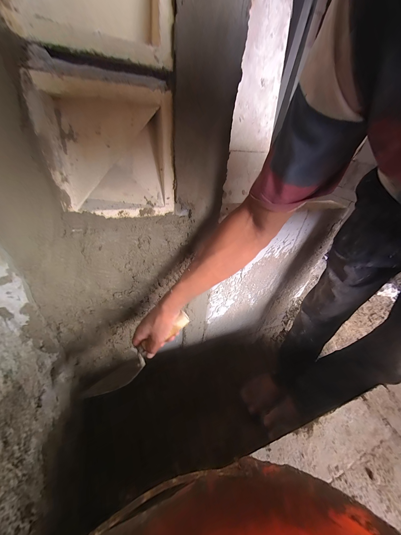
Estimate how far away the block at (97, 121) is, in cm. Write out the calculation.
Opposite edges: (97, 67), (97, 215)
Actual size ~ 24.8 cm
Size in the image = 215 - 67 = 148 px
Focal length ~ 190 px
Depth = focal length * actual size / size in the image = 190 * 24.8 / 148 = 31.8 cm
